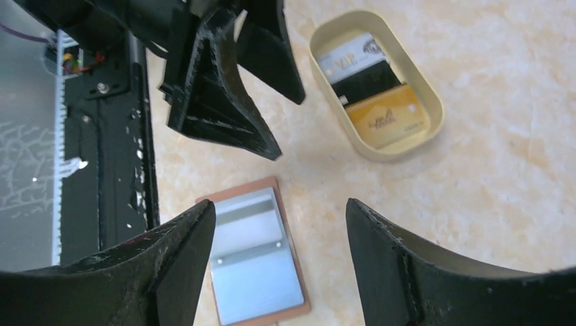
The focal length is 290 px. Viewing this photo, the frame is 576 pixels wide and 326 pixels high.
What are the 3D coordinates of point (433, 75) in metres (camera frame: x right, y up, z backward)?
(0.186, 0.116, -0.374)

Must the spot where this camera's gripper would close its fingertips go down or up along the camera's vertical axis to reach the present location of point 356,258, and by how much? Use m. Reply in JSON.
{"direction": "down", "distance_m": 0.021}

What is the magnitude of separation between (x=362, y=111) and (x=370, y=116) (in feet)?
0.04

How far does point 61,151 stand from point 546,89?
636mm

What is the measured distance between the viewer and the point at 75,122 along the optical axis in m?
0.41

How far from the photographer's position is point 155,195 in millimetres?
381

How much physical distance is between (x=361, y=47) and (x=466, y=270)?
368 millimetres

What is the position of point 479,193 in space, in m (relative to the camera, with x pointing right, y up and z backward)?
(0.218, -0.032, -0.332)

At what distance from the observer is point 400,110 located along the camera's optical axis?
1.158 ft

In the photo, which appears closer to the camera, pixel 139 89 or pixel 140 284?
pixel 140 284

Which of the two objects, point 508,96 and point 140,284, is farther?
point 508,96

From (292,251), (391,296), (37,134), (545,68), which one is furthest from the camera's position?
(37,134)

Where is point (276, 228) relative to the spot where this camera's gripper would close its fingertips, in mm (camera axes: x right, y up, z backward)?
(-9, -52, -190)

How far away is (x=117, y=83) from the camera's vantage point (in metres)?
0.42

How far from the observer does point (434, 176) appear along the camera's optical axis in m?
0.34

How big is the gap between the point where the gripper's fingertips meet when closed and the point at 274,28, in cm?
14.8

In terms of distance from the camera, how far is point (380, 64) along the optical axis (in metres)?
0.37

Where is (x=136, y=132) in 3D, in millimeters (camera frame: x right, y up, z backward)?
(-209, 45, -402)

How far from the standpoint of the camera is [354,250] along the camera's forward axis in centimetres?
13.3

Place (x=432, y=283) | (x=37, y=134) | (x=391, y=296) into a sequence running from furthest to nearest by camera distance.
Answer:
(x=37, y=134)
(x=391, y=296)
(x=432, y=283)

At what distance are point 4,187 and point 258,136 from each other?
0.42 m

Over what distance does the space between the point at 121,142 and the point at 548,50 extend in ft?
1.86

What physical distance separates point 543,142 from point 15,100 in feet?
2.35

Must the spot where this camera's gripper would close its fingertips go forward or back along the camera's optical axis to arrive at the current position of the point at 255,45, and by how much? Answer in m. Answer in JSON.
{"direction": "forward", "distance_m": 0.095}

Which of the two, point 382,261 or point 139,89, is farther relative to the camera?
point 139,89

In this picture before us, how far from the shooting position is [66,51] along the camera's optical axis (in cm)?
44.8

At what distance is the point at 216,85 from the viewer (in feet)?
0.59
